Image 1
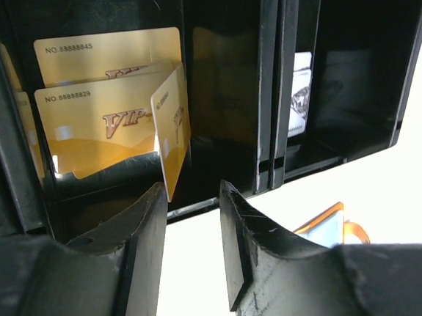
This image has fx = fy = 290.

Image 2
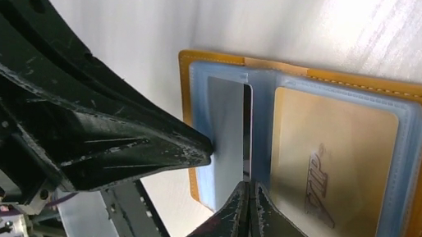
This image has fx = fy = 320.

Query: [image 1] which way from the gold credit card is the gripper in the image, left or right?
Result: right
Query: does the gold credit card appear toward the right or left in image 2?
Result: right
